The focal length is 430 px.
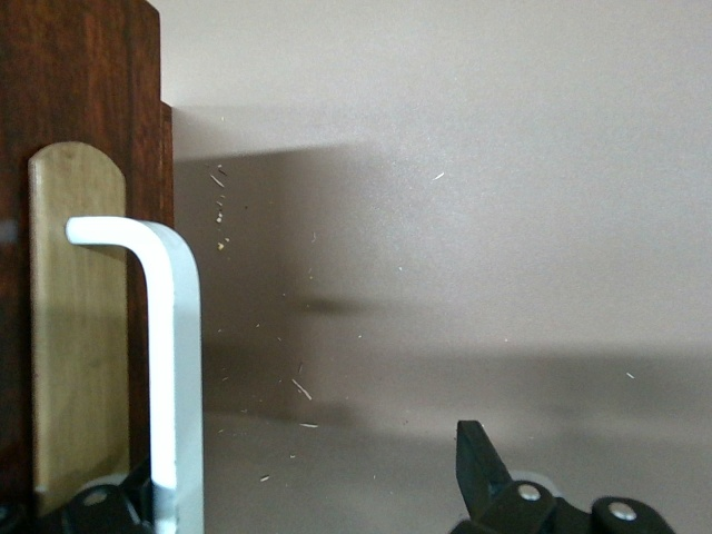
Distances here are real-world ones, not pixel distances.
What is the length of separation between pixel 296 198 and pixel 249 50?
99 millimetres

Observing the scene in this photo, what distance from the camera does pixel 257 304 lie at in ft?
0.890

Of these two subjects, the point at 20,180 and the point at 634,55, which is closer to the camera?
the point at 20,180

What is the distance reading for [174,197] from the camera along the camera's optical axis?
0.284 m

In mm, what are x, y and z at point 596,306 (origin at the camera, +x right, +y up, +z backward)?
(122, -18, -221)

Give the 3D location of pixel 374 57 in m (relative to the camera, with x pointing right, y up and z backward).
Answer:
(0.009, 0.124, -0.249)

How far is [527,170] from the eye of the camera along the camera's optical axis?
0.748 feet

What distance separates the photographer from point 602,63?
218mm

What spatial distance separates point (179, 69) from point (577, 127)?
9.71 inches

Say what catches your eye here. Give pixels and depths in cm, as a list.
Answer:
- handle [169, 334]: 10.8 cm

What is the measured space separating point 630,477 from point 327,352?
0.173 meters

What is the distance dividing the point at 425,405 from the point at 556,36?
0.692ft

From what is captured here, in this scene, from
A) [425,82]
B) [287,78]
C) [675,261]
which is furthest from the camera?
[287,78]

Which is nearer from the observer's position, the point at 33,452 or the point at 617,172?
the point at 33,452

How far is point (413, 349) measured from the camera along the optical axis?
0.247 metres

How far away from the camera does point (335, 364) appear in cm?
25.9

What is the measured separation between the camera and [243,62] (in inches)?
10.64

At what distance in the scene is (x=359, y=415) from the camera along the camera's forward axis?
10.08 inches
